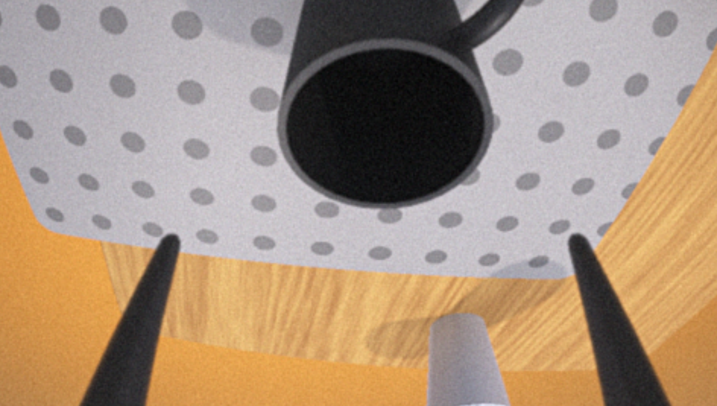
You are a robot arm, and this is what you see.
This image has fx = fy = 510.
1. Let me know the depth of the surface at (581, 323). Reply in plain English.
The surface at (581, 323) sits about 0.464 m away.
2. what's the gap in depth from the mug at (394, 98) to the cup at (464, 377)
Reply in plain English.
0.148 m farther.
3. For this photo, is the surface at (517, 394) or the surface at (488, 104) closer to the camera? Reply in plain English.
That's the surface at (488, 104).
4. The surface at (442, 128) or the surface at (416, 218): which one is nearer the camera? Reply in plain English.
That's the surface at (442, 128).
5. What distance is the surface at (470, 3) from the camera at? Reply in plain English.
It's 0.229 m away.
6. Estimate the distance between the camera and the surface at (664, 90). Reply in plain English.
Roughly 0.263 m.
